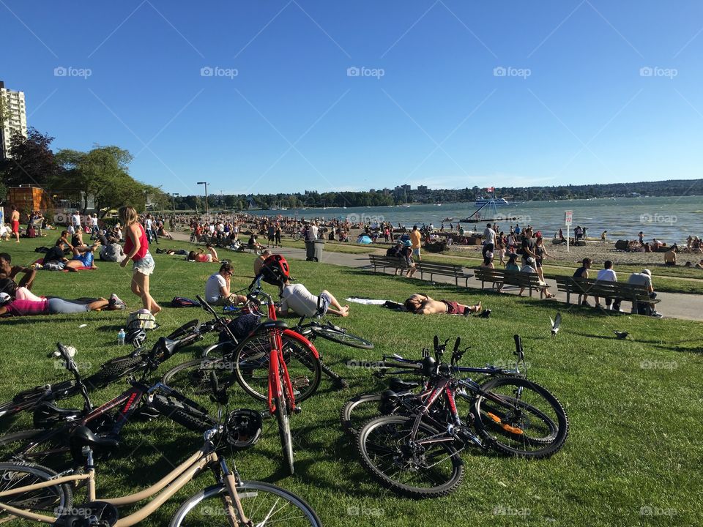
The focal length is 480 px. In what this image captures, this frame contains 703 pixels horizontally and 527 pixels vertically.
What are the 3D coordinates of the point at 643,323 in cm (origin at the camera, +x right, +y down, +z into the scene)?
(714, 148, 1175)

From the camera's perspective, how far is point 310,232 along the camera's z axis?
2439 centimetres

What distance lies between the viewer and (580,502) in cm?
378

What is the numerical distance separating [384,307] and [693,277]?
1728 centimetres

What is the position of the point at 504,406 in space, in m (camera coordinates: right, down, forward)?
(1.50, 1.41, 4.73)

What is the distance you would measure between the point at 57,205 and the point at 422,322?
178 ft

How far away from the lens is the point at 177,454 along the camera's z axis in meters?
4.24

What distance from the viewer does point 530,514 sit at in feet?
11.9

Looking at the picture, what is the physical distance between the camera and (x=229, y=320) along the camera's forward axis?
6074mm

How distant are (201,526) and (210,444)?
642 millimetres

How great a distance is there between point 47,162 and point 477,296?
5296cm

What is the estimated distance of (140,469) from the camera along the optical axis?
4027mm

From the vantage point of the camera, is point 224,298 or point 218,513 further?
point 224,298

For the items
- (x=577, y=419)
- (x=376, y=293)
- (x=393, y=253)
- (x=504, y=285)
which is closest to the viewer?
(x=577, y=419)

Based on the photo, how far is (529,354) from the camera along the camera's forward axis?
24.3 ft

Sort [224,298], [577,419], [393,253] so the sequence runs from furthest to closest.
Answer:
[393,253]
[224,298]
[577,419]

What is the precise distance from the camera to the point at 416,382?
489 centimetres

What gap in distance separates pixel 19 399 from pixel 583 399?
19.4 feet

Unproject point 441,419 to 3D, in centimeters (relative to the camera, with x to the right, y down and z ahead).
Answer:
(81, 140, 432)

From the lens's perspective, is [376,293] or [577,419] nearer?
[577,419]

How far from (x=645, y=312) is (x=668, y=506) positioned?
10.8 metres

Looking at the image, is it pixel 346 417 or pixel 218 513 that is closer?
pixel 218 513

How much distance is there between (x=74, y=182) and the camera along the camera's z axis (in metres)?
55.6
